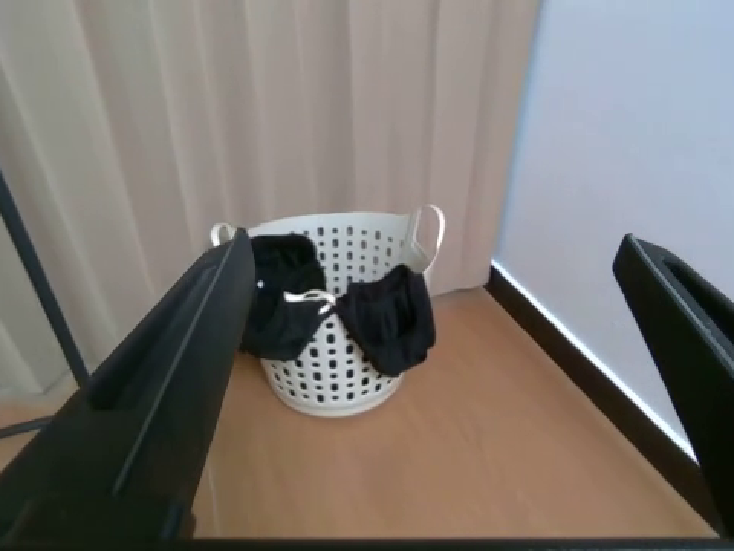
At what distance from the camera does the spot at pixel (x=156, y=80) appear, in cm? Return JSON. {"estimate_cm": 88.7}
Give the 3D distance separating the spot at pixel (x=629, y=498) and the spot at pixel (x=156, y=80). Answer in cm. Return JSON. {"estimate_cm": 116.5}
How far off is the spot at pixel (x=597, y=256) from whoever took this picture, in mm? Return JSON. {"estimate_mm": 1037}
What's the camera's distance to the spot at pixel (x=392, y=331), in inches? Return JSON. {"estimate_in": 35.3}
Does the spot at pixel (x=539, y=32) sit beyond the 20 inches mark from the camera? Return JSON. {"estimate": true}
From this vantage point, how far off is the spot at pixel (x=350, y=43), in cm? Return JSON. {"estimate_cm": 96.8}
